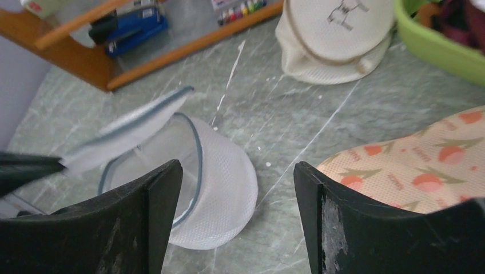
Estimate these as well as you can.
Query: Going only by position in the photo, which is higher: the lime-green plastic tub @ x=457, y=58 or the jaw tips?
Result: the lime-green plastic tub @ x=457, y=58
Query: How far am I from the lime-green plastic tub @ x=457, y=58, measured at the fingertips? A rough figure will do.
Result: approx 31 cm
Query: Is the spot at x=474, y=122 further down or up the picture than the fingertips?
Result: up
